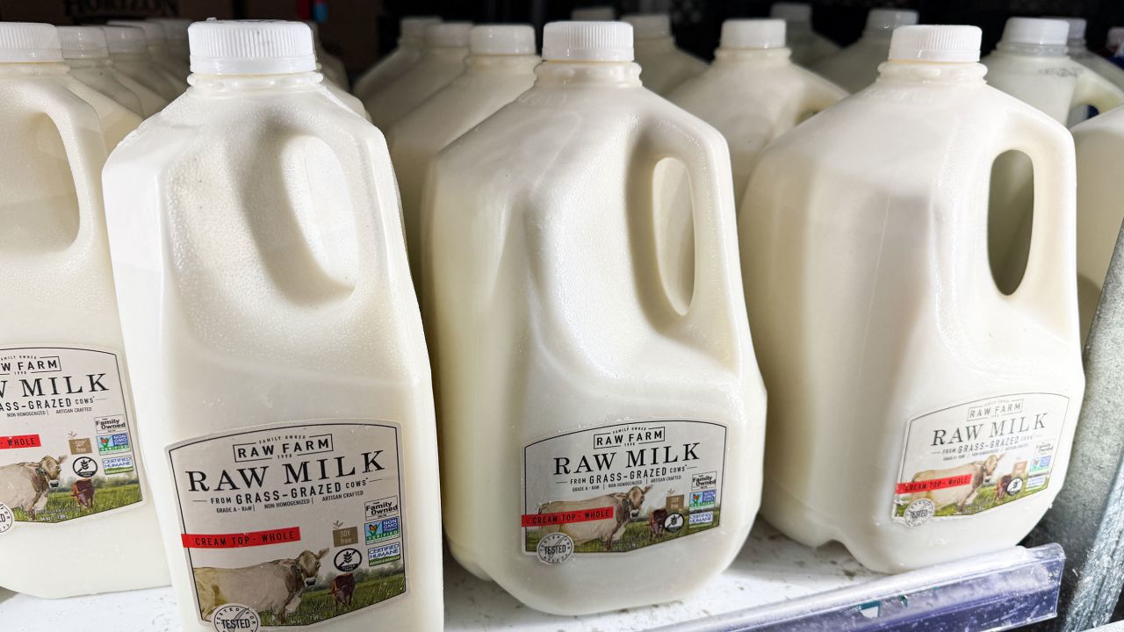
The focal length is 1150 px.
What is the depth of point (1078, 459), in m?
0.556
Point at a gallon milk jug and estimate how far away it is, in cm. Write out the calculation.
Location: (588, 342)
Edges: (561, 23), (610, 607)
Size in the image = √((610 − 561)² + (607 − 23)²) = 586 px
Real size ≈ 23.7 cm
Distance from the camera = focal length × real size ÷ size in the image = 1150 × 23.7 ÷ 586 = 46.5 cm
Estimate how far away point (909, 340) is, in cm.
47.8
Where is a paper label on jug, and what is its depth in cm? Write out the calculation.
Location: (293, 519)
Edges: (181, 527), (401, 512)
Size in the image = √((401 − 181)² + (527 − 512)²) = 221 px
Real size ≈ 8.4 cm
Distance from the camera = focal length × real size ÷ size in the image = 1150 × 8.4 ÷ 221 = 43.7 cm
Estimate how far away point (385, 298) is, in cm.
41.3
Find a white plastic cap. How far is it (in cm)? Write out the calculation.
Location: (251, 47)
Edges: (191, 46), (315, 48)
Size in the image = √((315 − 191)² + (48 − 46)²) = 124 px
Real size ≈ 4.3 cm
Distance from the camera = focal length × real size ÷ size in the image = 1150 × 4.3 ÷ 124 = 39.9 cm
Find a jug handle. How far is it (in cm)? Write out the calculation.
Location: (709, 232)
Edges: (688, 128), (733, 355)
Size in the image = √((733 − 688)² + (355 − 128)²) = 231 px
Real size ≈ 9.3 cm
Distance from the camera = focal length × real size ÷ size in the image = 1150 × 9.3 ÷ 231 = 46.3 cm
